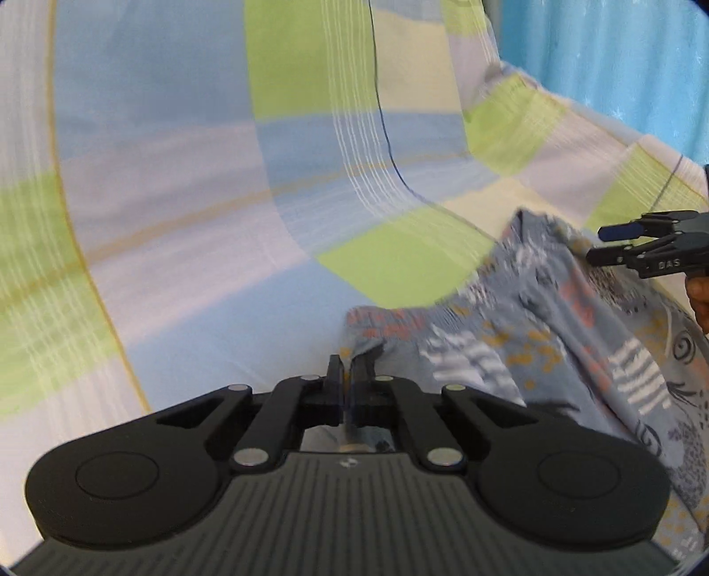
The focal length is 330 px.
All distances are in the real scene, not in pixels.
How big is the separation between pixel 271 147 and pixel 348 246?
115 mm

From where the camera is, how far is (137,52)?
0.152 m

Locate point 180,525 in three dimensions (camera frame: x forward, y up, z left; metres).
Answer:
(0.038, -0.040, 0.028)

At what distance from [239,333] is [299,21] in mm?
290

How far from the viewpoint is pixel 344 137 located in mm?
332

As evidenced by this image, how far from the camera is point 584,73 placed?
17.02 inches

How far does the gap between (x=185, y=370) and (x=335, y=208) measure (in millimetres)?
210

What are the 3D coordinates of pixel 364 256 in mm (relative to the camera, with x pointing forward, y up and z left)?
(288, 22, -13)

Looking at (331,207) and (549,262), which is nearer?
(549,262)

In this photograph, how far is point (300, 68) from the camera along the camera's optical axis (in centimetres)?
26.8

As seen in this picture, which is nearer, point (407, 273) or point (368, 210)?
point (407, 273)

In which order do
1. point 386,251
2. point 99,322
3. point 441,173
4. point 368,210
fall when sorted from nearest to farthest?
1. point 99,322
2. point 386,251
3. point 368,210
4. point 441,173

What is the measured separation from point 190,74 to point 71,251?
0.511 ft

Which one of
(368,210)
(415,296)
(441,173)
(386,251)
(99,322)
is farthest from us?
(441,173)

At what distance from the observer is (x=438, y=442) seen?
0.064 m

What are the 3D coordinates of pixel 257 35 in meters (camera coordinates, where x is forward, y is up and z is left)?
(0.221, 0.216, 0.081)

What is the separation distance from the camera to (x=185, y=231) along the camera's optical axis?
23.0 centimetres

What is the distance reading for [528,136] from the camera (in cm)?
42.5

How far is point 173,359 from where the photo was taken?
188 mm

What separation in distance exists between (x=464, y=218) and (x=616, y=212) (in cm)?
25.9

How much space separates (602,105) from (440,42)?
380mm

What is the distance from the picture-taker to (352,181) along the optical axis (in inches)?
13.60

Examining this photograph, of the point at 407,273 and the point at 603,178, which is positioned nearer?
the point at 407,273
